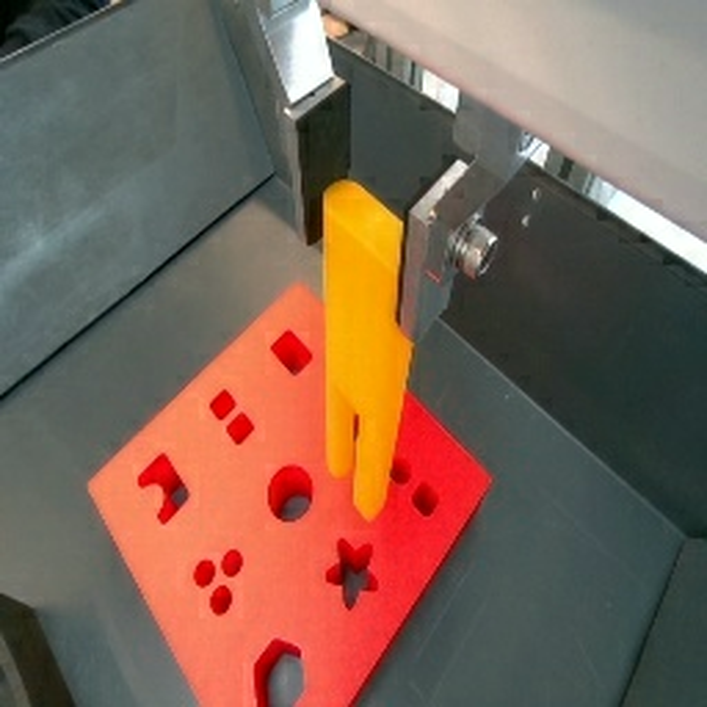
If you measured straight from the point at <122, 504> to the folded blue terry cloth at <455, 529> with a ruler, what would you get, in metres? I don't see a folded blue terry cloth.
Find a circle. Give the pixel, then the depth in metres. <288, 498>, 0.374 meters
